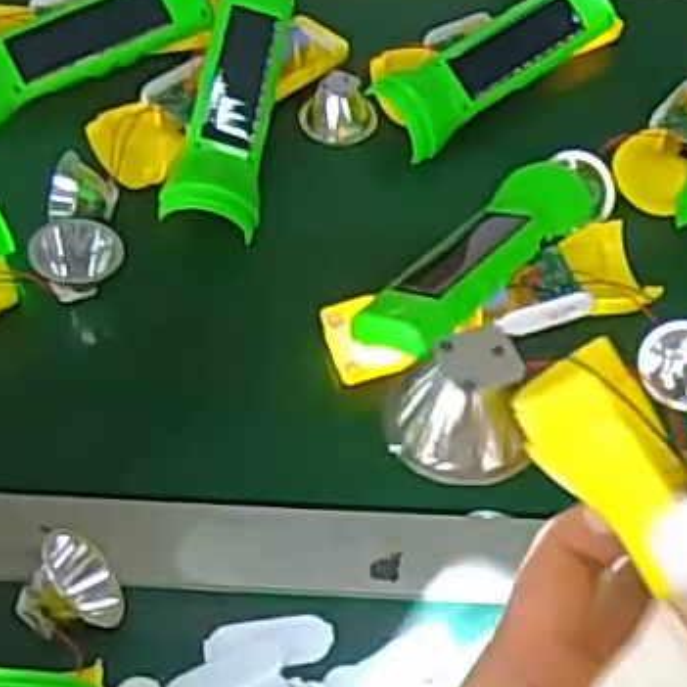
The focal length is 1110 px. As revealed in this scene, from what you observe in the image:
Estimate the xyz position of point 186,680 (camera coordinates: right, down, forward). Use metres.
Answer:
(-0.061, 0.131, 0.434)

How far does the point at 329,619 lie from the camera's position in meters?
0.448

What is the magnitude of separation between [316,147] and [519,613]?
402 millimetres

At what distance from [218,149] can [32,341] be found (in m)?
0.139

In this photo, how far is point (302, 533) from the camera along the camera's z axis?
47.6 centimetres

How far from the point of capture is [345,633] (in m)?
0.444

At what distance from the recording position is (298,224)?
0.637 meters

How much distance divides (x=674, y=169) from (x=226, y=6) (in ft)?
0.870

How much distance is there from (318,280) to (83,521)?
219 mm

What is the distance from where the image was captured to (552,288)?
539 mm

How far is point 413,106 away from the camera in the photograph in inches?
23.67

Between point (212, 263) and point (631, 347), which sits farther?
point (212, 263)

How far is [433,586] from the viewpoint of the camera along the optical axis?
1.518 feet

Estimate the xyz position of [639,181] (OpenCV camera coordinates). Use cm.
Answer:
(16.2, -8.9, 60.0)

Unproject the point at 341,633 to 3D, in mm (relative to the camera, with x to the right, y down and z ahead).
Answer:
(-1, 116, 444)

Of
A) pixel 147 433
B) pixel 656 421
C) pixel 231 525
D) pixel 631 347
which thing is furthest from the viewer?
pixel 147 433

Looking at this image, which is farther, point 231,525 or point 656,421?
point 231,525

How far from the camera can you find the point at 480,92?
0.631 meters

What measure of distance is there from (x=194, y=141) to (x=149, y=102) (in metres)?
0.046

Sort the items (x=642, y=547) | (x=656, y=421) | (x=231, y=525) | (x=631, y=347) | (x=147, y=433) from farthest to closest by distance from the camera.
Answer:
(x=147, y=433)
(x=631, y=347)
(x=231, y=525)
(x=656, y=421)
(x=642, y=547)

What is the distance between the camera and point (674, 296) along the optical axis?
553 mm

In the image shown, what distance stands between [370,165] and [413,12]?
12.2 centimetres

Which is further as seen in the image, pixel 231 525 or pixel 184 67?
pixel 184 67
